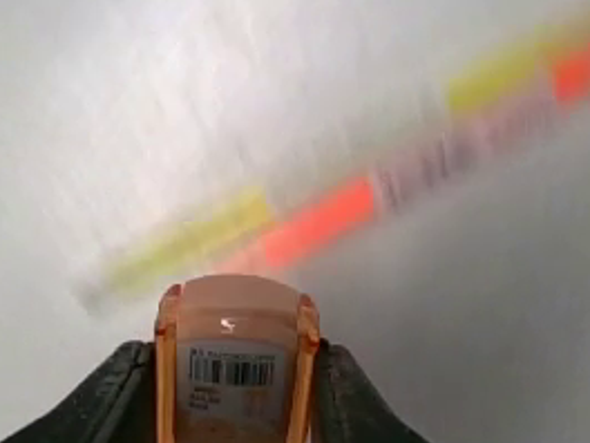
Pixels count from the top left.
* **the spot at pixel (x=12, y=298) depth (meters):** 0.222
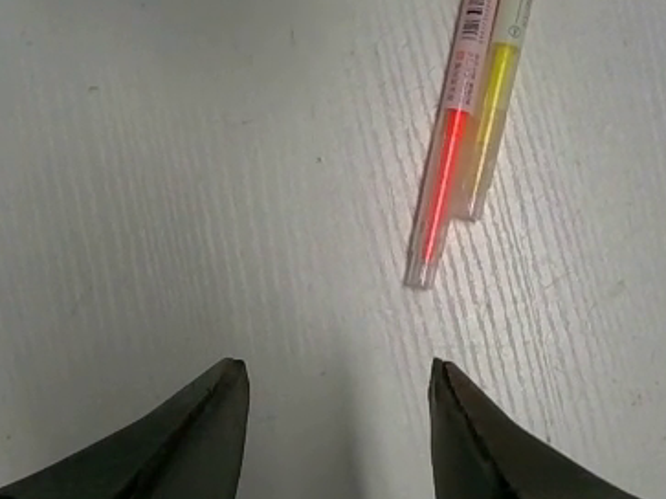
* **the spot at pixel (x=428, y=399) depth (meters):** 0.214
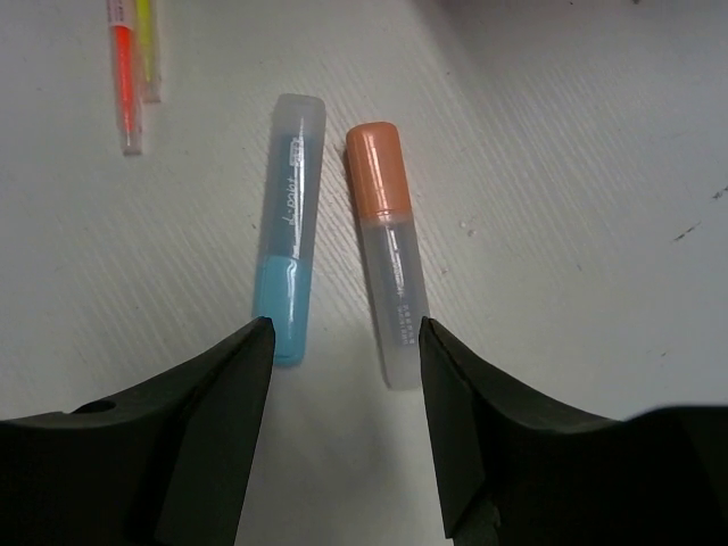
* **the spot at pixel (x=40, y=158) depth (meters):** 0.190
